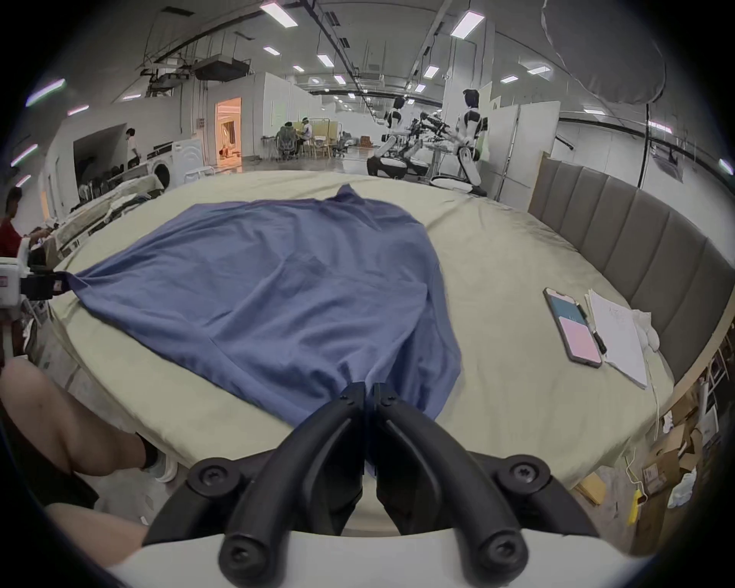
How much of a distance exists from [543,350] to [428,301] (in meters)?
0.166

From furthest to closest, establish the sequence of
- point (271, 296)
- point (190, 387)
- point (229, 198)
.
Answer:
point (229, 198) > point (271, 296) > point (190, 387)

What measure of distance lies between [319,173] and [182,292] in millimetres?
923

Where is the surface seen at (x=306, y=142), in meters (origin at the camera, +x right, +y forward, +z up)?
(-1.997, 5.819, 4.947)

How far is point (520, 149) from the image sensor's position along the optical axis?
2113 mm

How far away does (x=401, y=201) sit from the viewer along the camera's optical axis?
2.032 ft

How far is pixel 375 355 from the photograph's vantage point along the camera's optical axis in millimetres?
163

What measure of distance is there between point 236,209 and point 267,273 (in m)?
0.298

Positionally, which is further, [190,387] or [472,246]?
[472,246]

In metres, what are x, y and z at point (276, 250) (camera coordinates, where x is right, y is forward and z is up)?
(-0.131, 0.293, 0.062)

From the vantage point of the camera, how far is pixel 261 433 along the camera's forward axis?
0.121 metres

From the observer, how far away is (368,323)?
0.193 m

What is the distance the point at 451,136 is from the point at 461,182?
589mm

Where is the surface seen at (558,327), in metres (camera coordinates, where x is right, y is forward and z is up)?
(0.287, 0.243, -0.049)

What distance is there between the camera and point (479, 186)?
7.483ft

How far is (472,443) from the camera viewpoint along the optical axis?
0.423 ft

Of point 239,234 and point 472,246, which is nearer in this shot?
point 239,234

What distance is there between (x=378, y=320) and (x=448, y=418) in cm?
10.8

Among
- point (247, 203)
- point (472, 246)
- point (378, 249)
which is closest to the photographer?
point (378, 249)

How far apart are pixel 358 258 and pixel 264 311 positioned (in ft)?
0.482

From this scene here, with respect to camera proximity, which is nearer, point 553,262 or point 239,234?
point 239,234

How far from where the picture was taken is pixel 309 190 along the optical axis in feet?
2.037

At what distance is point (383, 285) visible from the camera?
25.7cm
